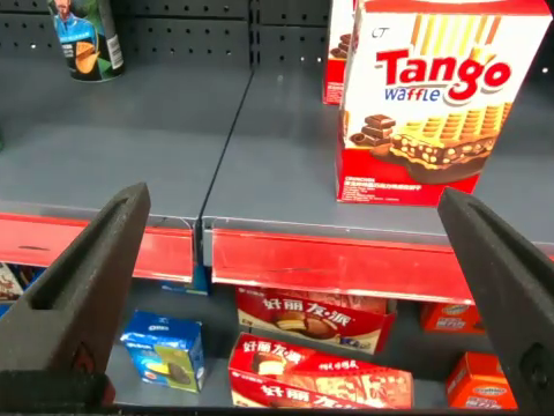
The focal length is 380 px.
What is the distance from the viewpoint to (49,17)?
1.543 ft

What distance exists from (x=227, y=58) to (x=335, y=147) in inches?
8.78

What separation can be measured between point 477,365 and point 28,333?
1.943 feet

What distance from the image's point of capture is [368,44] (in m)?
0.213

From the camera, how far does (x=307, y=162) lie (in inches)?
13.17

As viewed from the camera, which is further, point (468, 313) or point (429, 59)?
point (468, 313)

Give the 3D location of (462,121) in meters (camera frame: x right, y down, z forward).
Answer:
(0.120, -0.056, 0.246)

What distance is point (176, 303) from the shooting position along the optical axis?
68.3cm

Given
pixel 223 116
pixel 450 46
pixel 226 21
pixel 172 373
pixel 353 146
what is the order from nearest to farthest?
1. pixel 450 46
2. pixel 353 146
3. pixel 223 116
4. pixel 226 21
5. pixel 172 373

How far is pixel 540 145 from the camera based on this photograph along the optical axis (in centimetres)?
35.7

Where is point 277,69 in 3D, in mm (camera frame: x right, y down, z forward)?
(1, -177, 483)

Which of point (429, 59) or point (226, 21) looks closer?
point (429, 59)

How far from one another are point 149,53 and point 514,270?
0.507 metres

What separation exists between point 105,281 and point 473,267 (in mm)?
95

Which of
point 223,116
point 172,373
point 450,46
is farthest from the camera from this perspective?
point 172,373

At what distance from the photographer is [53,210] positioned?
0.283 meters

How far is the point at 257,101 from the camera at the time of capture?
1.378 feet

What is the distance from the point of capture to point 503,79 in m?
0.225

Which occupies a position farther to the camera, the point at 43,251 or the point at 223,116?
the point at 223,116

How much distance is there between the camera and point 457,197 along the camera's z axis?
4.47 inches

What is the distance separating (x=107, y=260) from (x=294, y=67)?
1.471 feet

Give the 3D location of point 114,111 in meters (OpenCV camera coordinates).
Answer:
(-0.172, -0.102, 0.396)
